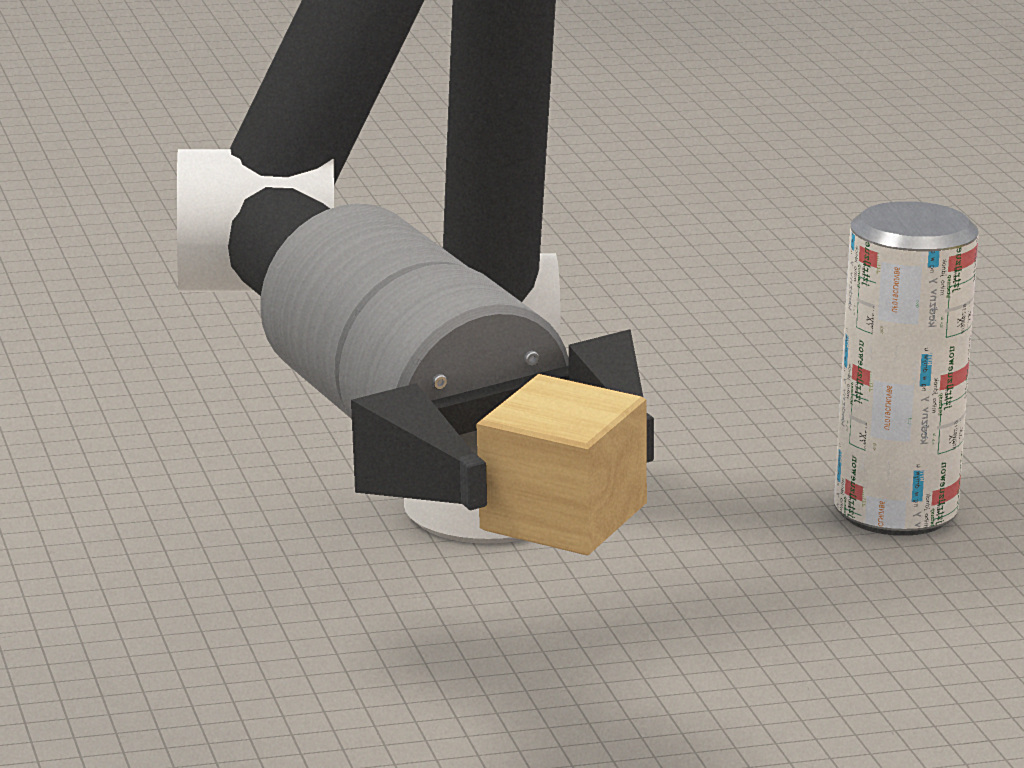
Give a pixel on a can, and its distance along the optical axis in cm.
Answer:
(905, 367), 151.8 cm

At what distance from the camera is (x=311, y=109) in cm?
131.6

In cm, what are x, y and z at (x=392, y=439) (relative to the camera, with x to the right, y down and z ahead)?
(-3.8, 1.8, 115.8)

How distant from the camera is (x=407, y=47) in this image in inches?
87.02

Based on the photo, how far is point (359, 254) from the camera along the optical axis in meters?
1.232

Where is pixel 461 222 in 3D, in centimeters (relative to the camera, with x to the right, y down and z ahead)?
(-2.0, -6.5, 147.6)

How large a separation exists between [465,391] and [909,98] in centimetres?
99.1

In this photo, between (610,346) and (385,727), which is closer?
(610,346)

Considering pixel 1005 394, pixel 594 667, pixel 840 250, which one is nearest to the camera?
pixel 594 667

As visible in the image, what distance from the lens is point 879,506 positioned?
154.3 centimetres

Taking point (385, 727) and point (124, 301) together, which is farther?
point (124, 301)

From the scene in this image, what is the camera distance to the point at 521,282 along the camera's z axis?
1.496m

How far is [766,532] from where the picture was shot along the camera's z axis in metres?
1.551

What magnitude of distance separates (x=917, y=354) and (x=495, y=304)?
14.63 inches

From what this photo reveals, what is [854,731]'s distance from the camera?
4.529ft

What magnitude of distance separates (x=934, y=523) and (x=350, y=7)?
385 mm

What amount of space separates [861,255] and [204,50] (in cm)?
77.1

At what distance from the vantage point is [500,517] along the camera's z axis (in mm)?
1152
